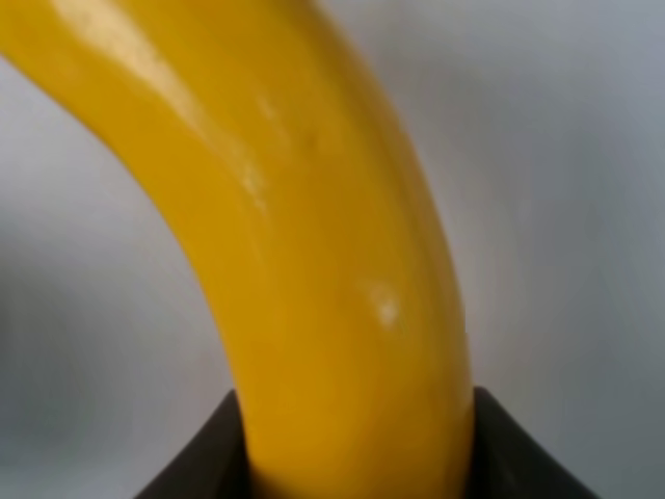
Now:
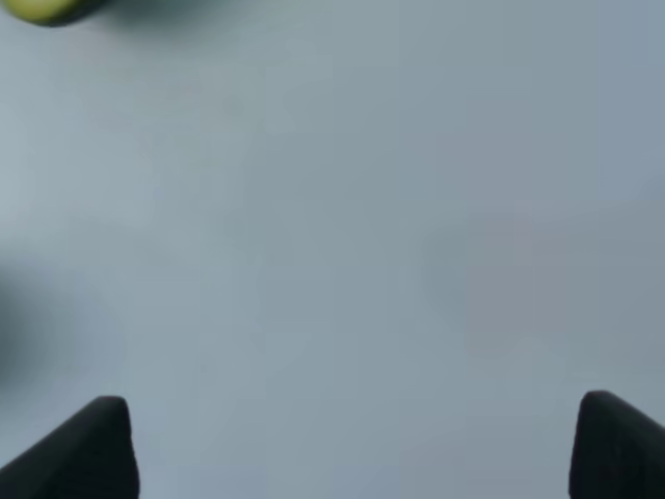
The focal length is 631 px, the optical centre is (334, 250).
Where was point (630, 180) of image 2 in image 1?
out of view
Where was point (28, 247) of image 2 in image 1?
[101, 252]
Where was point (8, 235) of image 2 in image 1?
[63, 224]
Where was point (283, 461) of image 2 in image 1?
out of view
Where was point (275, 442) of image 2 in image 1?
out of view
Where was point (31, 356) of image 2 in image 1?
[79, 441]
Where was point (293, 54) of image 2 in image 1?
out of view
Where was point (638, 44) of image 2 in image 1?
out of view
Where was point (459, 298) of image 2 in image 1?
out of view
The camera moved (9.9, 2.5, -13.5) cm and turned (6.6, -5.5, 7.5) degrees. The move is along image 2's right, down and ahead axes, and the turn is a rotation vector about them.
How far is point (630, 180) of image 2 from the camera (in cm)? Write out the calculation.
In image 1: out of view, so can't triangulate
Depth ≈ 26.2 cm
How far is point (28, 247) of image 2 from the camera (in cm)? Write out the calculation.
In image 1: (101, 252)
Lens distortion: small
Corrected for the turn = (101, 252) rotated by (-6.6, 5.5, -7.5) degrees = (173, 350)
Parallax in x = 173 - 28 = 145 px
Pixels from centre = 173 - 334 = -161 px
Depth = (focal length · move right - pixels from centre · move ahead) / parallax = (631 · 9.9 - (-161) · (-13.5)) / 145 = (6246.9 - 2173.5) / 145 = 4073.4 / 145 = 28.1 cm
